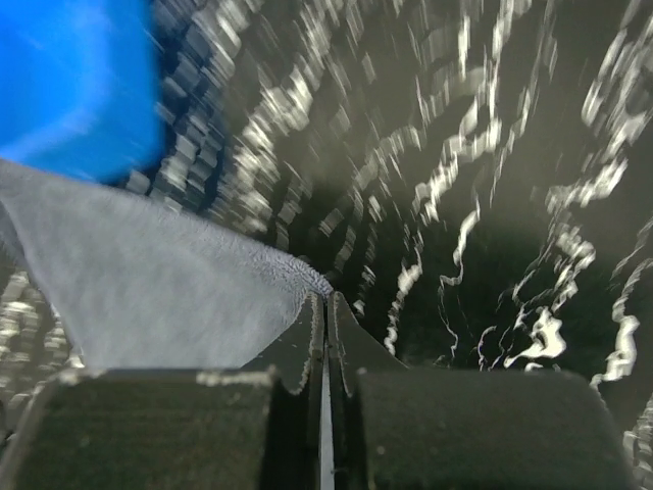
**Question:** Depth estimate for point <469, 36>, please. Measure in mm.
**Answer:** 412 mm

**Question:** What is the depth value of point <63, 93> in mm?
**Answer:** 596 mm

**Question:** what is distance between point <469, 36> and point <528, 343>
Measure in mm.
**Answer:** 312 mm

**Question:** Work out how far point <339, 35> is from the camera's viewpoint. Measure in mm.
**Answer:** 464 mm

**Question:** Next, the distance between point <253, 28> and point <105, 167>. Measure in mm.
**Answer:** 260 mm

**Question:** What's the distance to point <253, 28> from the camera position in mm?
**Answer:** 510 mm

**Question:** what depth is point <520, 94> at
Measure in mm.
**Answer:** 381 mm

